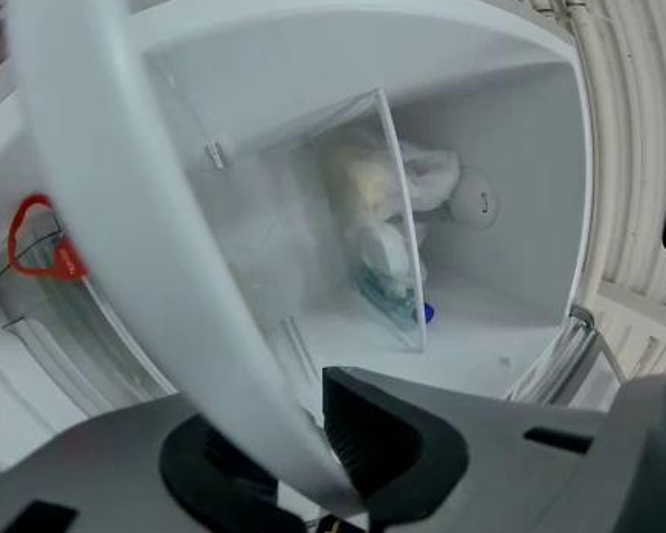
Operator: Is it the case that the point at column 362, row 243 lies farther from the camera than the point at column 342, row 393?
A: No B: Yes
Robot: B: Yes
Operator: Could you tell me how far apart the point at column 362, row 243 and the point at column 402, row 147 really are?
A: 0.35 meters B: 0.64 meters C: 0.19 meters D: 0.11 meters
Robot: C: 0.19 meters
Operator: What's the distance between the point at column 477, row 170 and the point at column 358, row 185?
A: 0.33 meters B: 0.14 meters C: 0.21 meters
Robot: C: 0.21 meters
